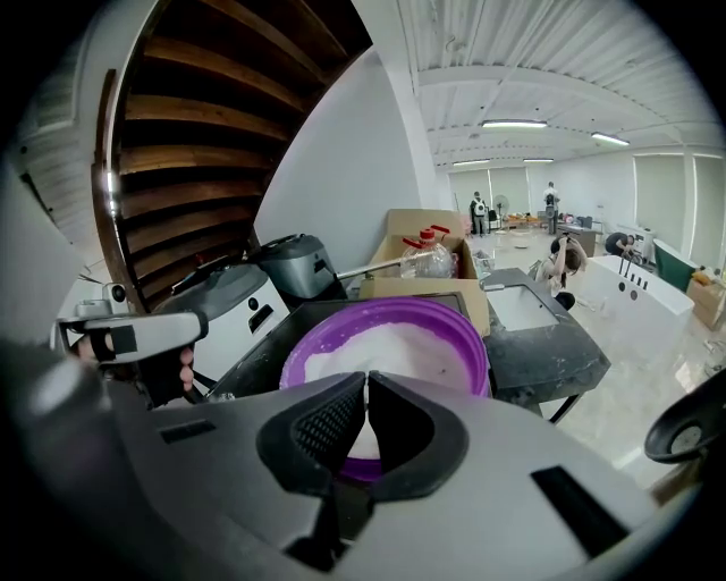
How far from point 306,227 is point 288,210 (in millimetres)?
244

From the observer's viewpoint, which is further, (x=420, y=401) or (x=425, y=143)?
(x=425, y=143)

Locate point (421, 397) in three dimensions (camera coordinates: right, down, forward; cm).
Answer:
(2.6, 5.2, 7.2)

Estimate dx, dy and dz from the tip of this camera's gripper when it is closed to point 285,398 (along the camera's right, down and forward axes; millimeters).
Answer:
(-31, -2, -39)

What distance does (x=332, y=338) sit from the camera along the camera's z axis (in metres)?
0.182

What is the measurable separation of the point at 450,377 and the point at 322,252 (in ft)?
4.262

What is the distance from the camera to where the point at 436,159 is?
413.4 cm

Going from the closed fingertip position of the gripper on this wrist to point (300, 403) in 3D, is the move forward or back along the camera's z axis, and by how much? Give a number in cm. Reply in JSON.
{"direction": "back", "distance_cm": 4.1}

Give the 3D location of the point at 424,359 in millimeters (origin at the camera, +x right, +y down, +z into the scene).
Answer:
(57, 70, 159)

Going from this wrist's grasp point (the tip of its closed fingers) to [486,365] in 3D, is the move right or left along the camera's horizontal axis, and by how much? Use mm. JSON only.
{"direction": "right", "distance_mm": 102}

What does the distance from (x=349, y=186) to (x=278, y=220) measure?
2.599 feet

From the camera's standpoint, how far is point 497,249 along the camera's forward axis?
3.789 metres

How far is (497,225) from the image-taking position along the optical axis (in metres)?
4.755

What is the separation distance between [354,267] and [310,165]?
974 millimetres

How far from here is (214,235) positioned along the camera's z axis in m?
1.322

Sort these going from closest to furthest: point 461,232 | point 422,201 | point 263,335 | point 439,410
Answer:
point 439,410
point 263,335
point 461,232
point 422,201

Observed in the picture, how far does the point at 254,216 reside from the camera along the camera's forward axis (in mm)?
1511

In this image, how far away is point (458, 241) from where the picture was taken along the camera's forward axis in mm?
1075

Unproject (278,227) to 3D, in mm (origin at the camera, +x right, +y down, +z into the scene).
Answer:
(-885, -613, 1551)

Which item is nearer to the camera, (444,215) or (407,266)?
(407,266)

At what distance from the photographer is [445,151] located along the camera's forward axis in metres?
3.525

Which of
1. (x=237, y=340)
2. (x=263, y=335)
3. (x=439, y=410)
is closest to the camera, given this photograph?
(x=439, y=410)

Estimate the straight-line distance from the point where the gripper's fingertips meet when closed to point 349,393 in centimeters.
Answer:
2.0

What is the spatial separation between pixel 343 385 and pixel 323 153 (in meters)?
1.582

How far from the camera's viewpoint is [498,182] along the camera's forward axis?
13.382 feet

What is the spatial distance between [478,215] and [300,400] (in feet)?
21.008

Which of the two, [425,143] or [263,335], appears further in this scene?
[425,143]
